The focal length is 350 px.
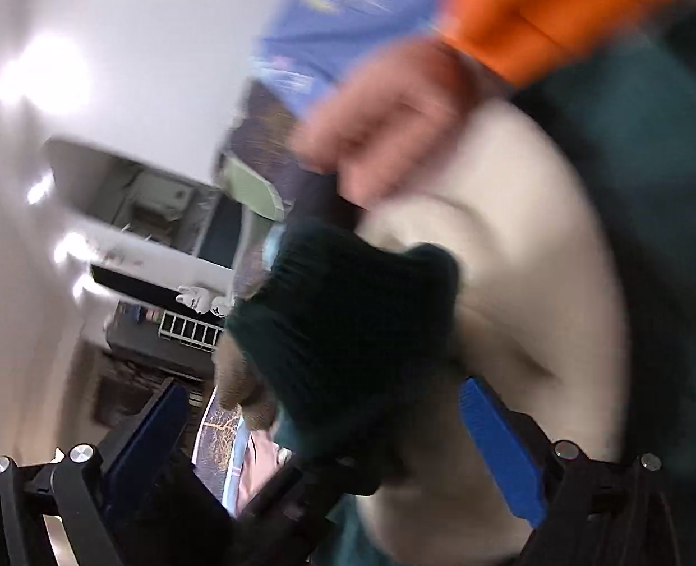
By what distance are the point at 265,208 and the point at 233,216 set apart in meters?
1.745

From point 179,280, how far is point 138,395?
277.5 cm

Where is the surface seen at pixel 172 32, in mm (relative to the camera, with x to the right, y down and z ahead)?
(-764, -1125, 1085)

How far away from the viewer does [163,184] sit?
3.563m

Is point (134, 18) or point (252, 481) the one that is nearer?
point (252, 481)

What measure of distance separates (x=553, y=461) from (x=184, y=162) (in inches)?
87.06

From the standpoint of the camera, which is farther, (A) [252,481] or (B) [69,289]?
(B) [69,289]

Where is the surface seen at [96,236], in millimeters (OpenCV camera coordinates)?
(-2520, -476, 2768)

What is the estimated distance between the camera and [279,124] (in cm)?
129.8

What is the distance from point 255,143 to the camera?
4.657 ft

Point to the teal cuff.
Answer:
[348,321]

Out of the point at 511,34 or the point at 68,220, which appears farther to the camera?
the point at 68,220

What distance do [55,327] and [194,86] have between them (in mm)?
3882

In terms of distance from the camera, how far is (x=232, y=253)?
327.4cm

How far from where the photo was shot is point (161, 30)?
3.500 ft

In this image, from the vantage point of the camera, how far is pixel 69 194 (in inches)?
100.90

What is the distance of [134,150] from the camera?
1.756m

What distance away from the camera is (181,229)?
3612 millimetres
